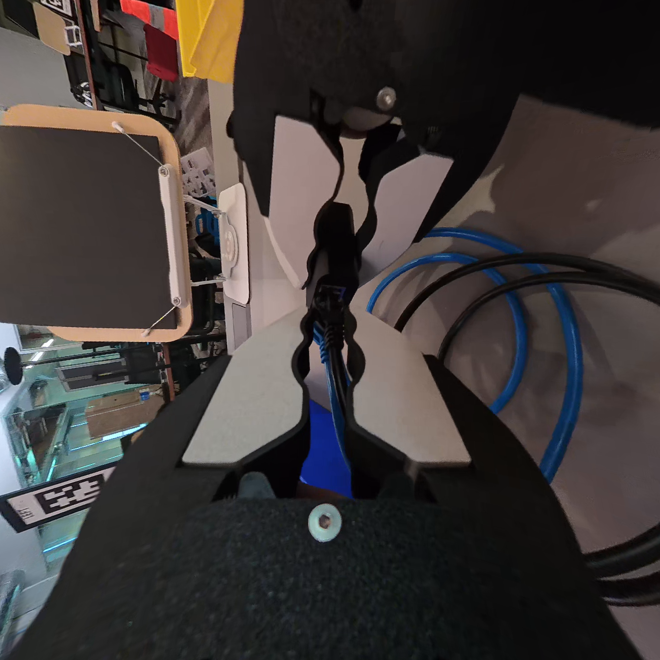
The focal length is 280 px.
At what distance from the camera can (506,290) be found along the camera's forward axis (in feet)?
0.564

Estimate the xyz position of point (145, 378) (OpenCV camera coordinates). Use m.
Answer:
(-1.961, 0.520, 2.940)

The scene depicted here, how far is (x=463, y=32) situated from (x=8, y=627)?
22.546 feet

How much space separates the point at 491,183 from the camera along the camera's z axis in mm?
180

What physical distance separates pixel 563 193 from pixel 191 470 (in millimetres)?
212

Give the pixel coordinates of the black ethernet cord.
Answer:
(333, 342)

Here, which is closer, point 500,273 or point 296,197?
point 296,197

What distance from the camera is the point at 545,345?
168 mm

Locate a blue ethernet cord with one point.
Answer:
(571, 330)

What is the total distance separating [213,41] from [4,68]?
267.37 inches

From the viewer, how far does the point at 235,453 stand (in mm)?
64

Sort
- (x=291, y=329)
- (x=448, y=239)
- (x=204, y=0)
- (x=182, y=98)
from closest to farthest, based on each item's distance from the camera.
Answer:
1. (x=291, y=329)
2. (x=448, y=239)
3. (x=204, y=0)
4. (x=182, y=98)

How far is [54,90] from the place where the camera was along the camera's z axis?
4292mm

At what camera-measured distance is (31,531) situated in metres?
4.202

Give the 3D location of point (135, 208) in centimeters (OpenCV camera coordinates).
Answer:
(-29.2, -18.3, 41.7)

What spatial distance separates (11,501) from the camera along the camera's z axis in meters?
0.744

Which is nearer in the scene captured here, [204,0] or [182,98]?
[204,0]

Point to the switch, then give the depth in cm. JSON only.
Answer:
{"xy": [336, 246], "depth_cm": 14.2}

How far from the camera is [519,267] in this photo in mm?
174

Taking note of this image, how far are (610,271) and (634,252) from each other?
0.045 feet
